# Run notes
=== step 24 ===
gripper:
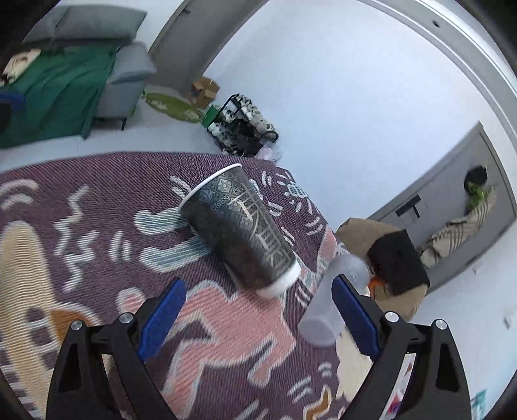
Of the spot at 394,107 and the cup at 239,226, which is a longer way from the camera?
spot at 394,107
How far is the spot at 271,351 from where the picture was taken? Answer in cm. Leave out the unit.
19.3
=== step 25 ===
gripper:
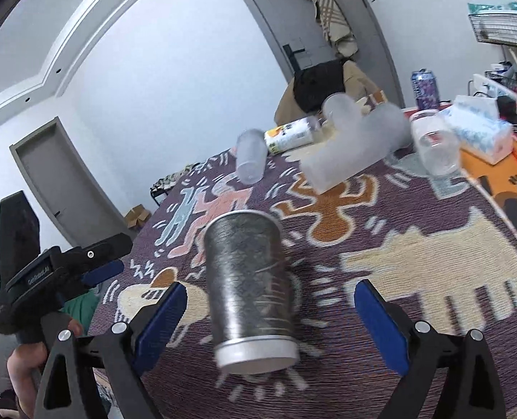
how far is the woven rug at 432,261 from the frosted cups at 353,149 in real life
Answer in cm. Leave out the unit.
19.6
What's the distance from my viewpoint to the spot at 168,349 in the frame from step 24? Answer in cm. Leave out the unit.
13.1
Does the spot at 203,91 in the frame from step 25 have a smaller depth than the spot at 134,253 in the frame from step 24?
No
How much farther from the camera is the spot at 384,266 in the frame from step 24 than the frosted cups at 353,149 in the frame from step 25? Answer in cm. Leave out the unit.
43.9
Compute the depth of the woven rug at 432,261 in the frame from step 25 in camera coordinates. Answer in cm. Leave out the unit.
15.4
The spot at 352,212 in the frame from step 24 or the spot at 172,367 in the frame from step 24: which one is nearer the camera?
spot at 172,367 in the frame from step 24
